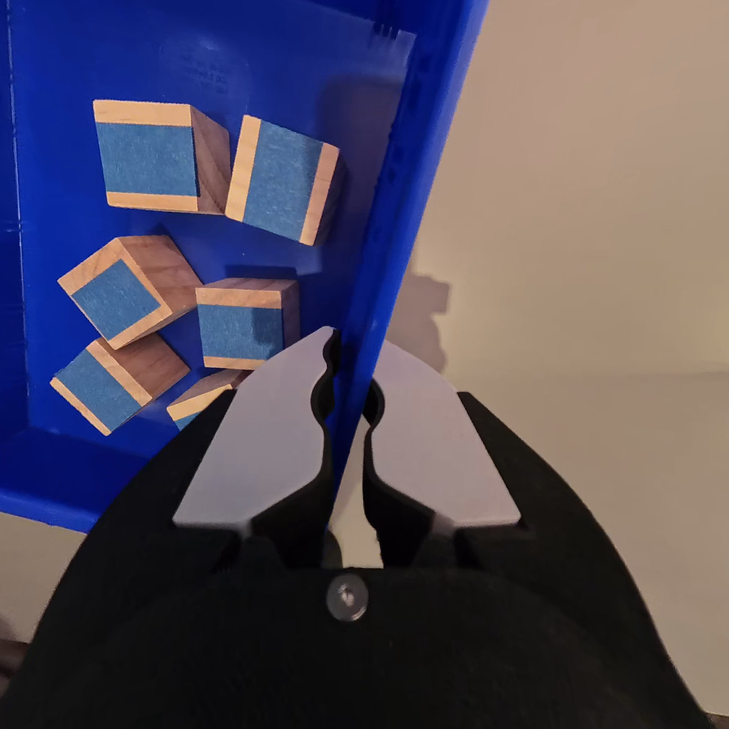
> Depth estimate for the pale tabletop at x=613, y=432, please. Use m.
0.218
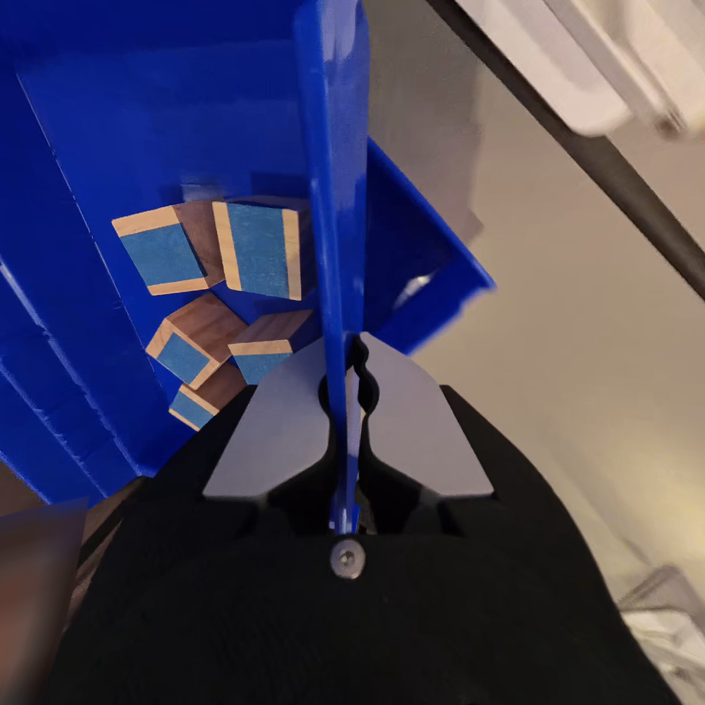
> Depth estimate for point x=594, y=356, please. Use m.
0.334
